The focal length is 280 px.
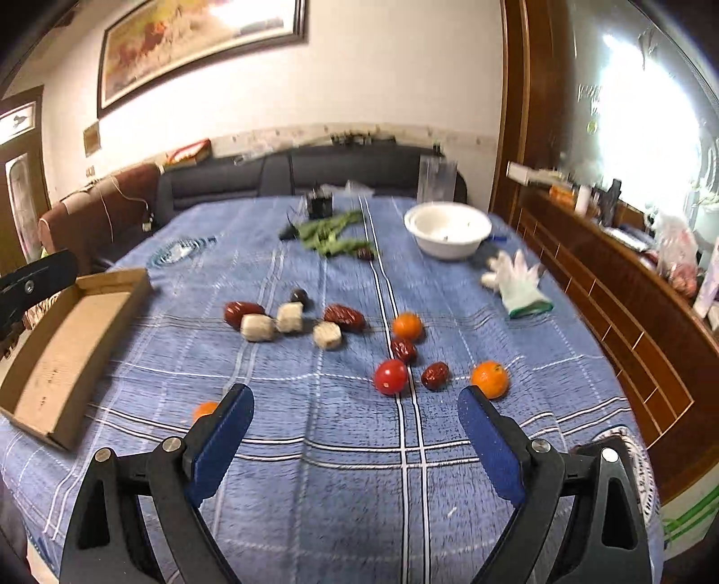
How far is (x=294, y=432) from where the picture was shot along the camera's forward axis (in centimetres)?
20.4

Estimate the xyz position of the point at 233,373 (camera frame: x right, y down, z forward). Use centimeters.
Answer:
(-12.1, 6.3, 25.1)

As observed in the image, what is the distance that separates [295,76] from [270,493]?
1.799 metres

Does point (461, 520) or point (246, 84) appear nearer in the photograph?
point (461, 520)

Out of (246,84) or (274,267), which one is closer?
(274,267)

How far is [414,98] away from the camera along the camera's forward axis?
1190 mm

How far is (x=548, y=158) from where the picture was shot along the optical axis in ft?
2.788

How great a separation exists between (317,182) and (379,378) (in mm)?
1287

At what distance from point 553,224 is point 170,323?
3.248ft

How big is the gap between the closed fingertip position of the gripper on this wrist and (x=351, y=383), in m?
0.119

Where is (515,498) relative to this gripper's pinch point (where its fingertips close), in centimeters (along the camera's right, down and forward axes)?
(4.3, 1.5, -7.7)

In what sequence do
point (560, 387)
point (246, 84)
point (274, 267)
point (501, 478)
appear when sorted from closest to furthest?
1. point (501, 478)
2. point (560, 387)
3. point (274, 267)
4. point (246, 84)

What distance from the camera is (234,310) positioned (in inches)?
11.57

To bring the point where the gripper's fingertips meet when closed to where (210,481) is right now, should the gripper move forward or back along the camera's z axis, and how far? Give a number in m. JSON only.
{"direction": "back", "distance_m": 0.068}

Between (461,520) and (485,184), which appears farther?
(485,184)

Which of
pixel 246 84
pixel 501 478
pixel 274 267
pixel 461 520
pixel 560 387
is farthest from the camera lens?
pixel 246 84

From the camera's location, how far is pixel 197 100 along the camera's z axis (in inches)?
46.67

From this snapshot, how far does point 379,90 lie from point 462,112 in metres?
0.491

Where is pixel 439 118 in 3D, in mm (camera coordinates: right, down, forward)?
(479, -1094, 1247)

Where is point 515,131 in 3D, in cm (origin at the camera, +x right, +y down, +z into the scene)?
(78.6, -87.8, 97.1)

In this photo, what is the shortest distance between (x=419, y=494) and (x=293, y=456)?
3.87 inches

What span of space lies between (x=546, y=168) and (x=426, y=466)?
128.1cm

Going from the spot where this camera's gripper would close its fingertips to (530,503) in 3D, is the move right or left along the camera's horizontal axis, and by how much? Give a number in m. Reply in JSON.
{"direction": "right", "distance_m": 0.041}

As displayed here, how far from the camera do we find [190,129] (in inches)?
51.52

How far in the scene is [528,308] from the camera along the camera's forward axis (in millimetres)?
316

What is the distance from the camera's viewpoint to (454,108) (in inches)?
47.10

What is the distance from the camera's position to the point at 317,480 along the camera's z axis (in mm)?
172
